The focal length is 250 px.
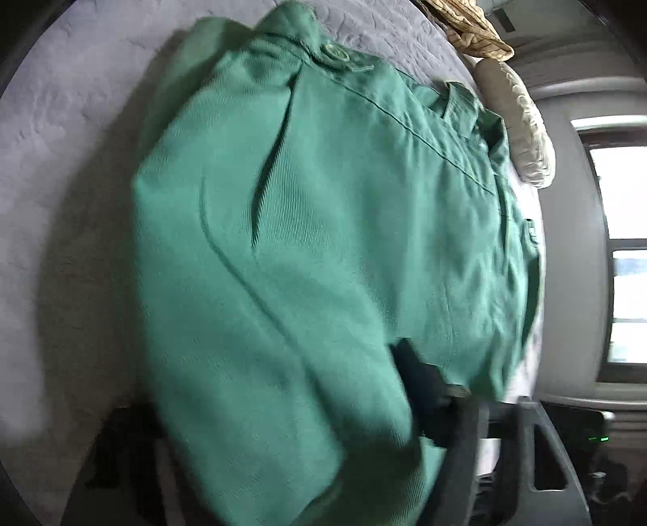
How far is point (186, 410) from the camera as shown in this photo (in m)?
0.059

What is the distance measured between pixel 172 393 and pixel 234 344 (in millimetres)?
27

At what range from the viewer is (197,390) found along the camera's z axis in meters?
0.062

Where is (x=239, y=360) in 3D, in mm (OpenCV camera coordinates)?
(-26, 27, 71)

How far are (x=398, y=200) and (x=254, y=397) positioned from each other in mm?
122

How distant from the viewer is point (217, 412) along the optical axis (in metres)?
0.062

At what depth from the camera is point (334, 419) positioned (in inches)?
3.30

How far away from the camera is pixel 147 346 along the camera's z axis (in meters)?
0.061

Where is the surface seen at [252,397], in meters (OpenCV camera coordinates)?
(-0.023, 0.039, 0.070)

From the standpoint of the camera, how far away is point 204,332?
6.7 cm

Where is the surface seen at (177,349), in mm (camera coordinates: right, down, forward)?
(-44, 23, 63)

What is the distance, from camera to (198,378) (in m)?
0.063

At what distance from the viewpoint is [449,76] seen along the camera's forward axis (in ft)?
0.755

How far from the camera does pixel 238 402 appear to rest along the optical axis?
6.7 centimetres
